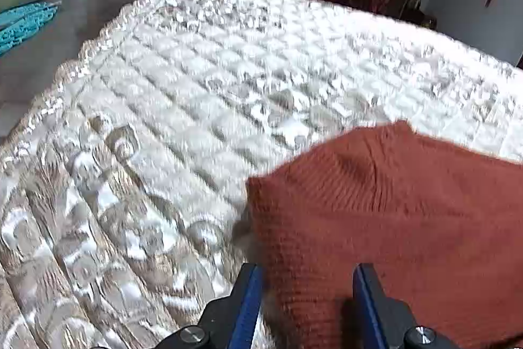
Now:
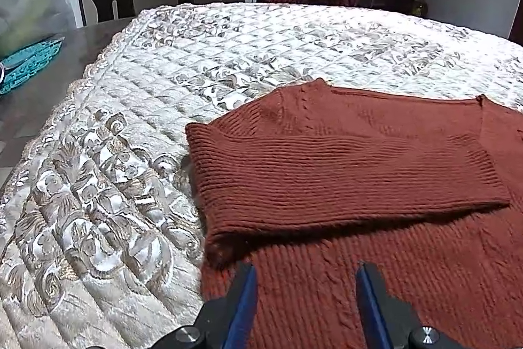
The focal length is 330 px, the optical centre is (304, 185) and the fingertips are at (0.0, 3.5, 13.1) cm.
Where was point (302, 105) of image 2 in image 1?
[391, 159]
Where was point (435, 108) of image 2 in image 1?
[516, 176]
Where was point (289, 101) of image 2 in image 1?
[376, 152]
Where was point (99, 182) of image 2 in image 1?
[99, 250]
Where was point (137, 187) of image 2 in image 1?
[163, 273]
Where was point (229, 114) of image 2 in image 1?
[298, 159]
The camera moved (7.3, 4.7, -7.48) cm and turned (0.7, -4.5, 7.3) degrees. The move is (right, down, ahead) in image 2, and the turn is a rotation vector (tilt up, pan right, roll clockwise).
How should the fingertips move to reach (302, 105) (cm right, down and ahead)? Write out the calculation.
In image 1: (391, 159)
Lens distortion: small
With the camera's turn undone = (391, 159) rotated by (-0.7, 4.5, -7.3) degrees = (415, 150)
Parallax in x = 415 - 302 = 113 px
Pixels from centre = 415 - 304 = 111 px
Depth = (focal length * move right - pixels from centre * move ahead) / parallax = (330 * 7.3 - 111 * (-7.48)) / 113 = (2409 - (-830.28)) / 113 = 3239.28 / 113 = 28.7 cm
Right of the camera ≈ -0.2 cm
Down from the camera ≈ -7.2 cm
Offset = (right, down, depth) - fingertips = (-0.2, -7.2, 28.7) - (0.0, 3.5, 13.1) = (-0.2, -10.7, 15.6) cm
Is that point where the fingertips would close? no
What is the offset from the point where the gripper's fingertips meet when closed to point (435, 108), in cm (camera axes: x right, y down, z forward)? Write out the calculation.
In image 1: (516, 176)
Lens distortion: too large to triangulate
Estimated depth ≈ 31.1 cm
Right of the camera ≈ 13.4 cm
Down from the camera ≈ -7.9 cm
Offset = (right, down, depth) - fingertips = (13.4, -7.9, 31.1) - (0.0, 3.5, 13.1) = (13.4, -11.4, 18.0) cm
Is that point where the fingertips would close? no
